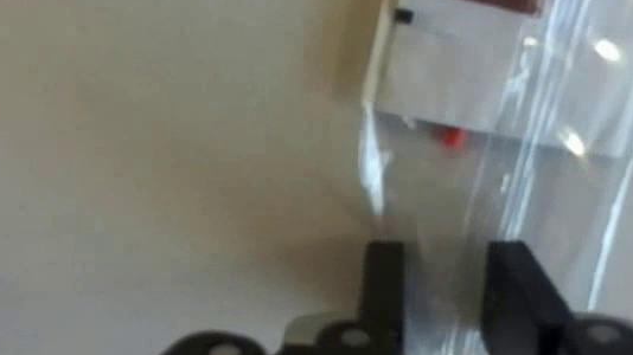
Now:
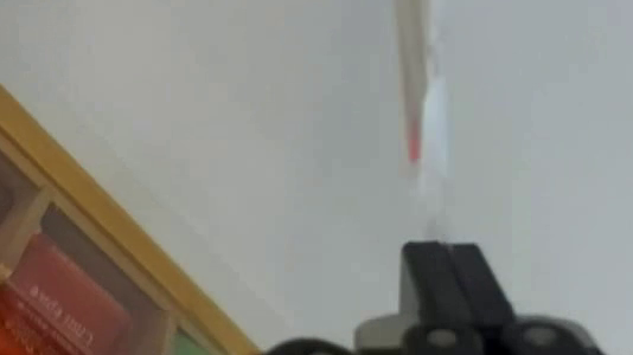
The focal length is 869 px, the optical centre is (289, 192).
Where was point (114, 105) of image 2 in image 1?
[34, 321]
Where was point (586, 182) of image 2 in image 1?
out of view
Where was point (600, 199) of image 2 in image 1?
out of view
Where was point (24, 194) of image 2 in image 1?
out of view
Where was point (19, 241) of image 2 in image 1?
out of view
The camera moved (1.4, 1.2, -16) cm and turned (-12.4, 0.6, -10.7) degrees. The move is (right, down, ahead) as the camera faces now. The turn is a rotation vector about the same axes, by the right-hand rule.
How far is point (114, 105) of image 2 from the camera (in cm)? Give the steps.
Same point in image 1: (34, 321)
Lens distortion: small
Corrected for the turn = (34, 321) rotated by (12.4, -0.6, 10.7) degrees = (23, 83)
Shift in x = 23 - 114 = -91 px
Pixels from centre = 23 - 289 = -266 px
Depth = (focal length × move right - pixels from centre × move ahead) / shift = (869 × 1.4 - (-266) × (-16)) / (-91) = (1216.6 - 4256) / (-91) = -3039.4 / (-91) = 33.4 cm
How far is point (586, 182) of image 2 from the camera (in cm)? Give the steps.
Same point in image 1: out of view, so can't triangulate
Estimated depth ≈ 34.7 cm
